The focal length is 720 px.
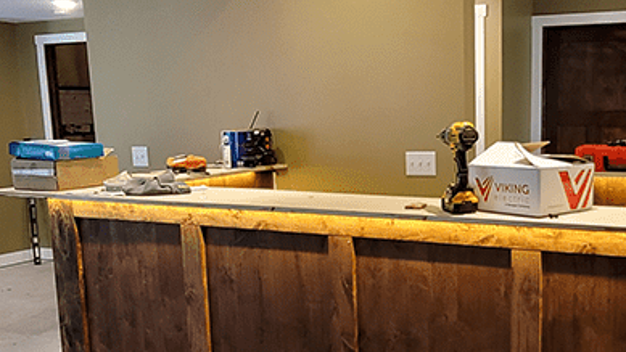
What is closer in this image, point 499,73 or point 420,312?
point 420,312

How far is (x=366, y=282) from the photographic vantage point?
2.30 metres

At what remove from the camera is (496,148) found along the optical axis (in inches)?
84.8

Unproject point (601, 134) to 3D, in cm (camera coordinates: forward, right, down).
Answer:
(574, 226, -32)

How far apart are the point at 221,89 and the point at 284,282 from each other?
1.85 m

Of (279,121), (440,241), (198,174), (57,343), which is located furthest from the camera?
(57,343)

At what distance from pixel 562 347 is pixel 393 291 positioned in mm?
523

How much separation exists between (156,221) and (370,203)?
834 mm

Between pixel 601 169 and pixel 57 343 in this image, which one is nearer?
pixel 601 169

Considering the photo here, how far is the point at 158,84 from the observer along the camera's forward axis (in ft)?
13.8

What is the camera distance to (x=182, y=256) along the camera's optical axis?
2.63 metres

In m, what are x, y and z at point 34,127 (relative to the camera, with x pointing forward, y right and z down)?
(7.33, -2.83, -0.48)

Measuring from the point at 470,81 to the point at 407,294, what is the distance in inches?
60.5

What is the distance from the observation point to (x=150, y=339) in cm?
275

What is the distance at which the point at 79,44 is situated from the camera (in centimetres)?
712

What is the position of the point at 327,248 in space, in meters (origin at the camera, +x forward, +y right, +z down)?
(2.35, 0.05, 0.24)

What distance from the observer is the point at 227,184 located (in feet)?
11.6

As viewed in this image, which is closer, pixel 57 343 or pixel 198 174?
pixel 198 174

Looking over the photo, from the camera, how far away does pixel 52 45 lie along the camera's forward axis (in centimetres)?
712

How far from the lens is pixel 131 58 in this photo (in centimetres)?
429

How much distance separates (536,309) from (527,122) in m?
4.03

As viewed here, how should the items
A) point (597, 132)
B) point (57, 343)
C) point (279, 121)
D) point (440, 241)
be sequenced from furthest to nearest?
point (597, 132) → point (57, 343) → point (279, 121) → point (440, 241)

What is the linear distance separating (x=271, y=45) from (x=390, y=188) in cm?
99
